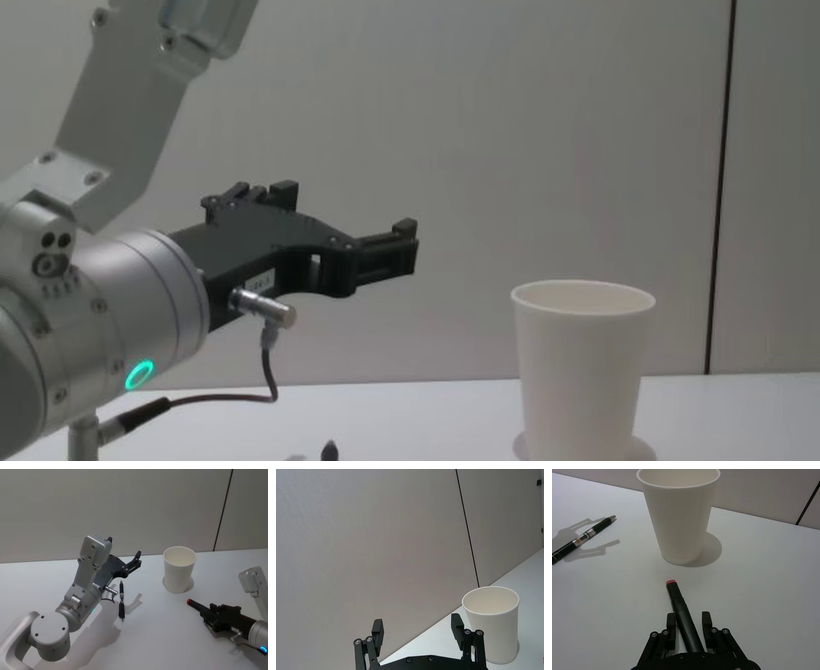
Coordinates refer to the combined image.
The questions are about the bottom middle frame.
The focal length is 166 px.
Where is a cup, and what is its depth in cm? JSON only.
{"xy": [491, 624], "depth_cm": 24.5}
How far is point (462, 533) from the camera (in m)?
0.461
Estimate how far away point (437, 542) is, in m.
0.420
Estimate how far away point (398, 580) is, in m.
0.377
